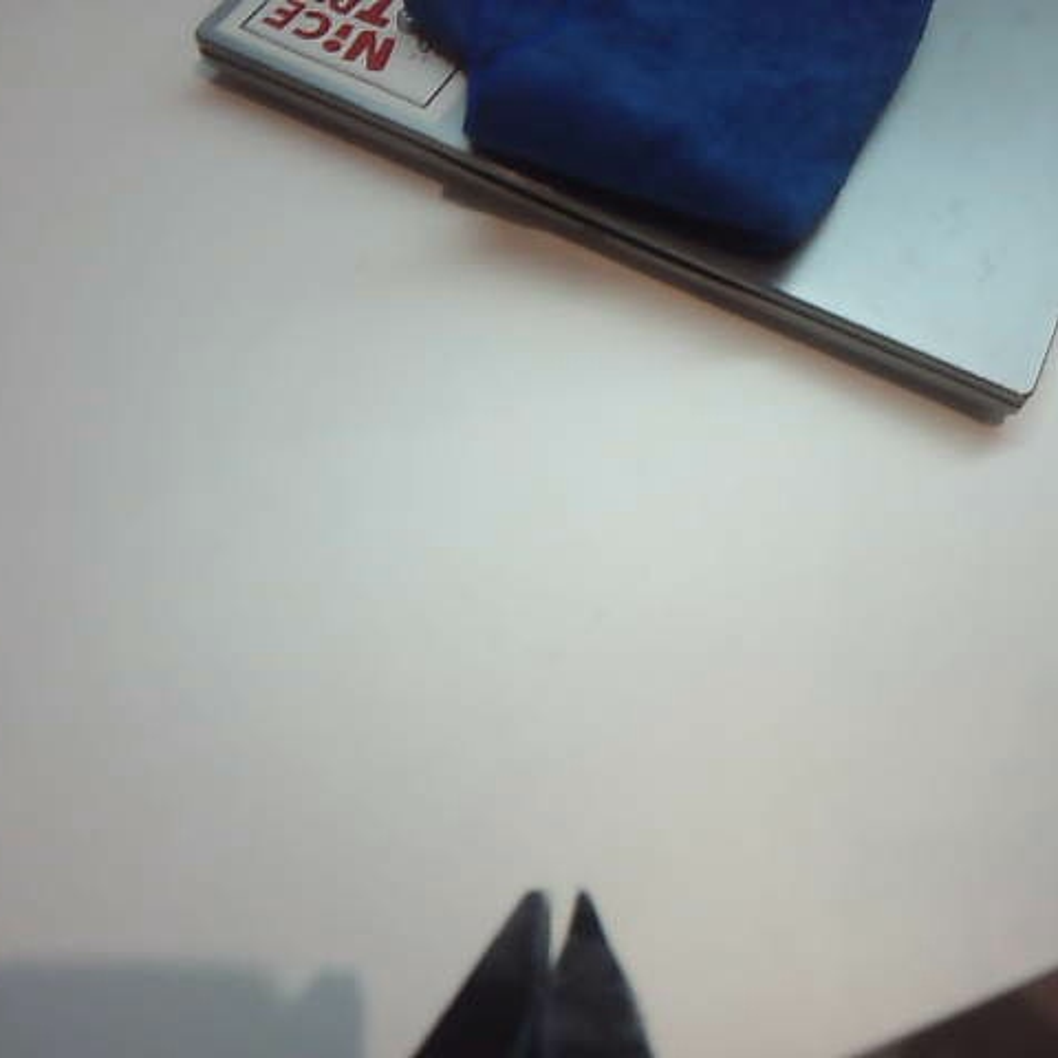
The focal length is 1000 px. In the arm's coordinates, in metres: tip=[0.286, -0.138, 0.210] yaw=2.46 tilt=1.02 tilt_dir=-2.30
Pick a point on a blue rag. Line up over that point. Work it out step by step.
Blue rag: pixel (728, 115)
Where the gripper would land: (551, 1033)
Error right in the picture ≈ 0.039 m
Error up in the picture ≈ 0.275 m
Picture right, in the arm's axes = (cos(yaw), sin(yaw)) = (cos(2.46), sin(2.46)) = (-0.777, 0.630)
Picture up, in the arm's axes = (-sin(yaw), cos(yaw)) = (-0.630, -0.777)
Move = error right × picture right + error up × picture up = 0.039 × (-0.777, 0.630) + 0.275 × (-0.630, -0.777) = (-0.204, -0.189) m
Goal = tip + move = (0.286, -0.138) + (-0.204, -0.189) = (0.082, -0.327) m
Length of the move = √((-0.204)² + (-0.189)²) = 0.278 m
Lined up to begin with (within 0.02 m)? 0.278 ≥ 0.02, so no
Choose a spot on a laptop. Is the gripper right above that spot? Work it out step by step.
Laptop: pixel (933, 276)
Where the gripper would land: (551, 1033)
Error right in the picture ≈ 0.115 m
Error up in the picture ≈ 0.238 m
Picture right, in the arm's axes = (cos(yaw), sin(yaw)) = (cos(2.46), sin(2.46)) = (-0.777, 0.630)
Picture up, in the arm's axes = (-sin(yaw), cos(yaw)) = (-0.630, -0.777)
Move = error right × picture right + error up × picture up = 0.115 × (-0.777, 0.630) + 0.238 × (-0.630, -0.777) = (-0.239, -0.112) m
Goal = tip + move = (0.286, -0.138) + (-0.239, -0.112) = (0.047, -0.250) m
Length of the move = √((-0.239)² + (-0.112)²) = 0.264 m
Lined up (within 0.02 m)? 0.264 ≥ 0.02, so no
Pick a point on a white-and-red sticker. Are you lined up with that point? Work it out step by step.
White-and-red sticker: pixel (360, 38)
Where the gripper would land: (551, 1033)
Error right in the picture ≈ -0.092 m
Error up in the picture ≈ 0.320 m
Picture right, in the arm's axes = (cos(yaw), sin(yaw)) = (cos(2.46), sin(2.46)) = (-0.777, 0.630)
Picture up, in the arm's axes = (-sin(yaw), cos(yaw)) = (-0.630, -0.777)
Move = error right × picture right + error up × picture up = -0.092 × (-0.777, 0.630) + 0.320 × (-0.630, -0.777) = (-0.130, -0.307) m
Goal = tip + move = (0.286, -0.138) + (-0.130, -0.307) = (0.156, -0.445) m
Length of the move = √((-0.130)² + (-0.307)²) = 0.333 m
Lined up (within 0.02 m)? 0.333 ≥ 0.02, so no
